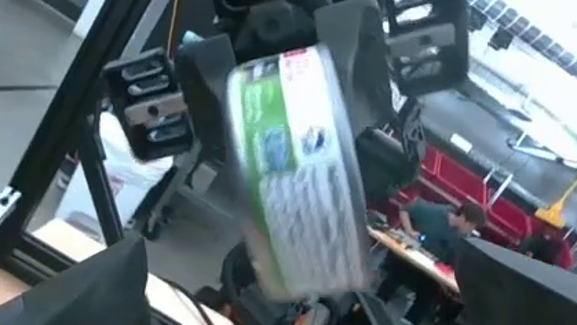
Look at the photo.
In the real scene, the held tin seen at (291, 178) and the surface at (30, 249) are separated by 0.59 metres, point to point.
The camera sees the held tin seen at (291, 178) at a depth of 0.12 metres.
Of the surface at (568, 255) and the surface at (58, 233), the camera is closer to the surface at (58, 233).
Of the surface at (58, 33) and the surface at (470, 186), the more remote from the camera is the surface at (58, 33).
Along the camera's viewing axis, the surface at (30, 249) is 0.58 metres out.
Of the pair the surface at (493, 234) and the surface at (350, 172), the one farther out is the surface at (493, 234).
The straight-line distance between the surface at (58, 33) and the surface at (493, 234) is 5.19 metres.
